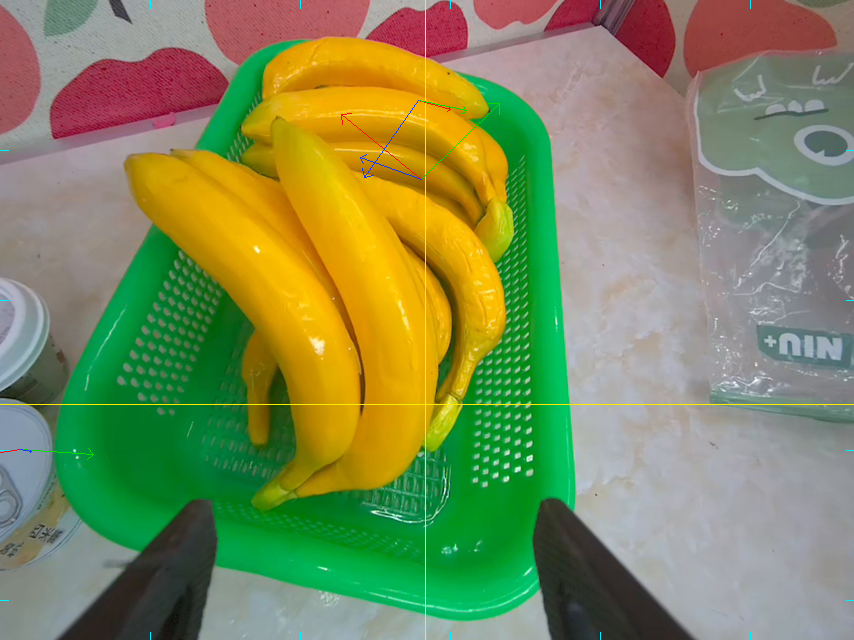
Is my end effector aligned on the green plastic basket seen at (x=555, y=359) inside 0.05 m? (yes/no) no
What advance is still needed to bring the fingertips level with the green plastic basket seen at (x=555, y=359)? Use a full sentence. Counting only the direction the gripper points, the green plastic basket seen at (x=555, y=359) is ahead of the jaw tips by 0.157 m.
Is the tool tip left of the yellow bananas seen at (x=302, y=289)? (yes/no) no
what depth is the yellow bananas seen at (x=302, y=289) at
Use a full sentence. The estimated depth of the yellow bananas seen at (x=302, y=289) from the camera is 0.194 m.
